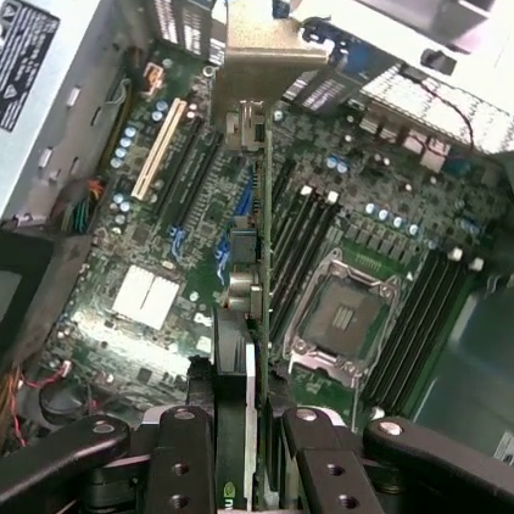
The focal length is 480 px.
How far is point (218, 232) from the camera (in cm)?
39.7
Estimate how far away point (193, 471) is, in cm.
8.2
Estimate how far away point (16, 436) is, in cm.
32.6
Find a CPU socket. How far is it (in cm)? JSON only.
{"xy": [345, 311], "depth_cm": 40.2}
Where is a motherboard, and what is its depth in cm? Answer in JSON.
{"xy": [367, 199], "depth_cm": 40.0}
